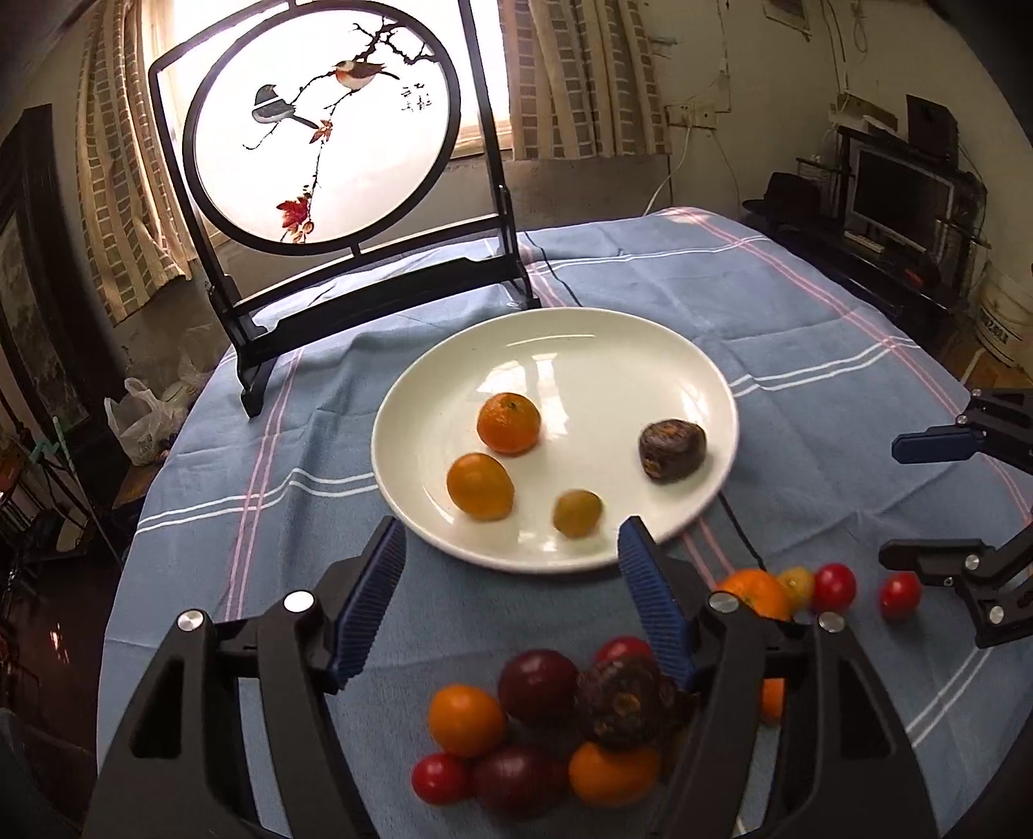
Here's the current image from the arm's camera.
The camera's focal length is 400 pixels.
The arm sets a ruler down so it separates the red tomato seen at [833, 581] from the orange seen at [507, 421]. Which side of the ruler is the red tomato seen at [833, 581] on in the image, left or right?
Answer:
right
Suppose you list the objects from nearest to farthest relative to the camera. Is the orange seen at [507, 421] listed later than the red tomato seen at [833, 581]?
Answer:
yes
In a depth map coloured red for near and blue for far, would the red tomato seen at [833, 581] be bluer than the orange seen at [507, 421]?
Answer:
no
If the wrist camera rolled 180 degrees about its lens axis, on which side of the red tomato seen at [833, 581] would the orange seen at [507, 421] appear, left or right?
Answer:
right
